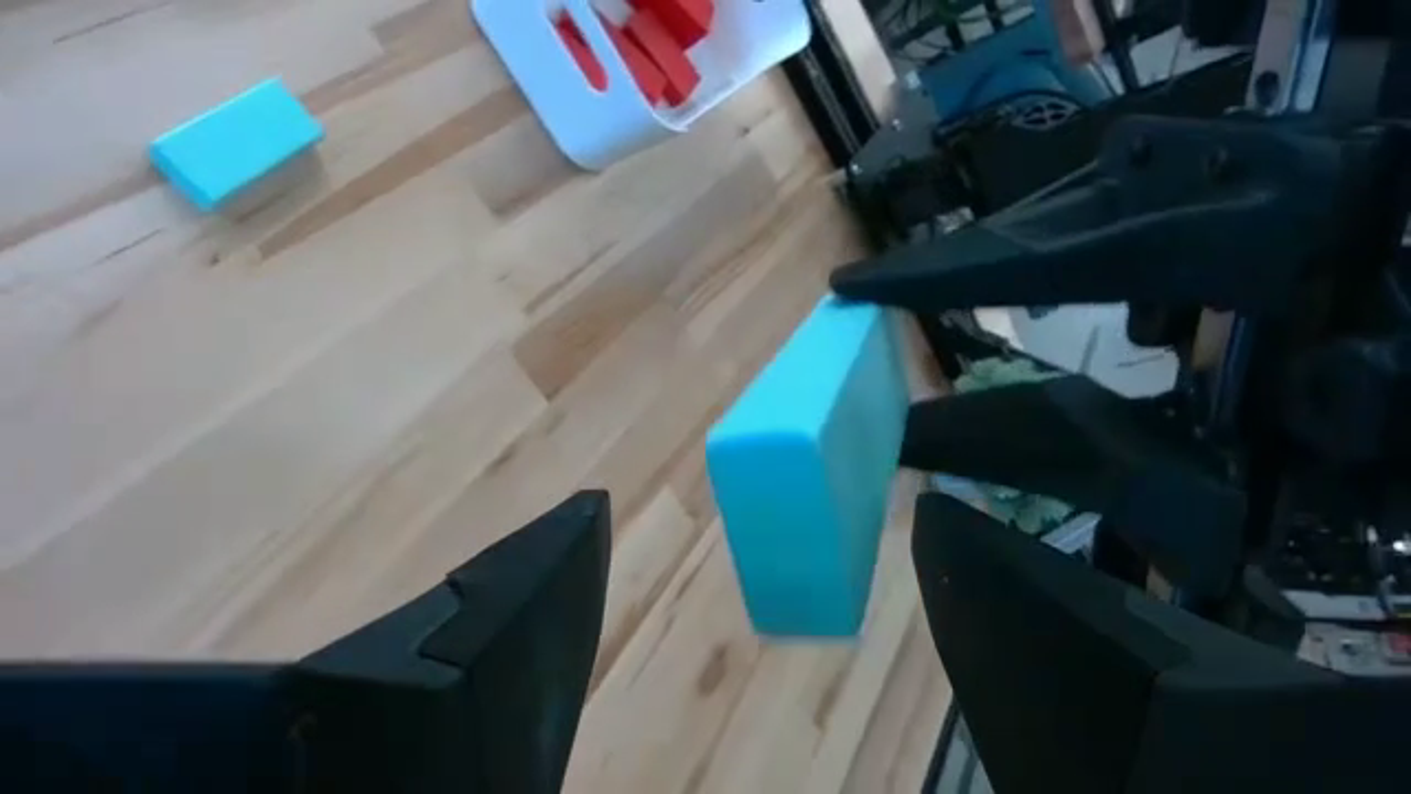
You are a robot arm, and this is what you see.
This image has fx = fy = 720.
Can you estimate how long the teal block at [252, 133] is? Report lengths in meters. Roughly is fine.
0.06 m
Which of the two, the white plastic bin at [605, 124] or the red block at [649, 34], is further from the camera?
the red block
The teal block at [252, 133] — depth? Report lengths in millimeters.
299 mm
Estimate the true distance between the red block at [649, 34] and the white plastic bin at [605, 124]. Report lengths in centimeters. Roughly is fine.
12 cm
